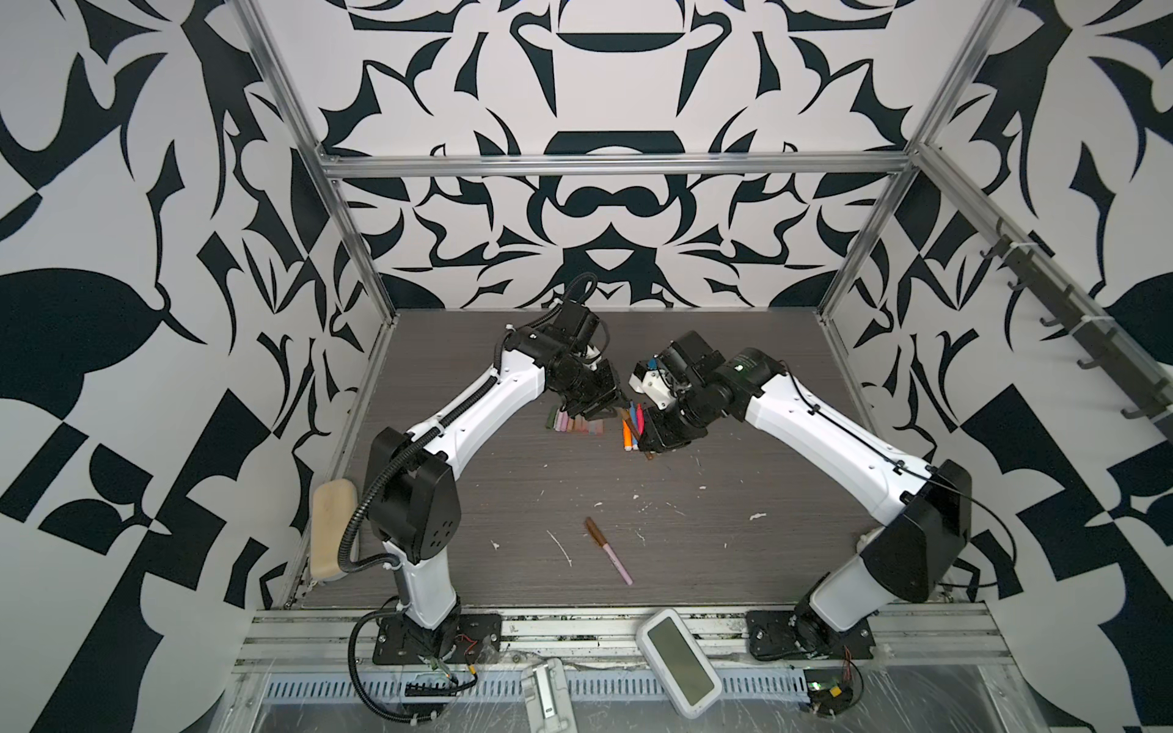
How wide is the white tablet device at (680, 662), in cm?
8.1
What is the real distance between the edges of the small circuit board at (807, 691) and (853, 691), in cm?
7.0
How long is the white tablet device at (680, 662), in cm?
14.0
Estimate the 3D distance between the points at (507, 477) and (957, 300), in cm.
91.2
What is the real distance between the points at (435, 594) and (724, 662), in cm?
46.6
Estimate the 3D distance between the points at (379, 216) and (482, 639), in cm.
89.3
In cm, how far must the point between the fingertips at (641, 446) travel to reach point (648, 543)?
20.7
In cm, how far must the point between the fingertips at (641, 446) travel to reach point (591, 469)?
21.3
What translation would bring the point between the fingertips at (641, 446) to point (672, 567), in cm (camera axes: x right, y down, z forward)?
6.1, 22.3, 4.7
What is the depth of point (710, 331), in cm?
124.8
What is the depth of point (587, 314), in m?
0.692
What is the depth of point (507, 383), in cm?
55.7
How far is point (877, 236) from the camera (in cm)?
106.8
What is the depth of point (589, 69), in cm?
82.6
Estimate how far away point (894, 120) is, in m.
0.904
